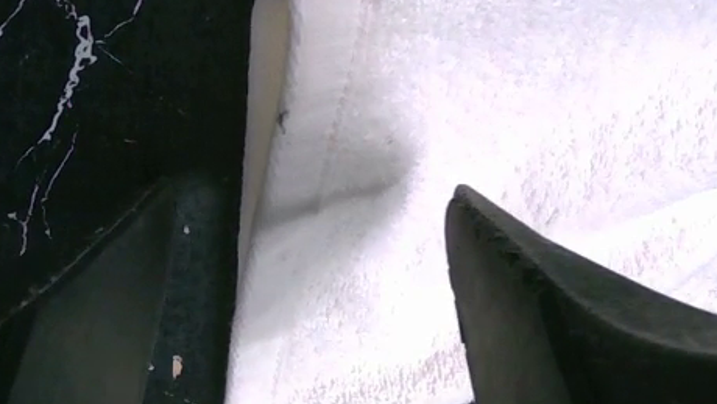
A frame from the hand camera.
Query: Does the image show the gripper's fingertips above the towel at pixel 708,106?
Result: No
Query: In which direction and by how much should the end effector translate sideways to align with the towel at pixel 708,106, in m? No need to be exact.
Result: Right by 0.11 m
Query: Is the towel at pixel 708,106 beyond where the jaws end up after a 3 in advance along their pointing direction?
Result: No
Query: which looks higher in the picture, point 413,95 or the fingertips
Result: Point 413,95
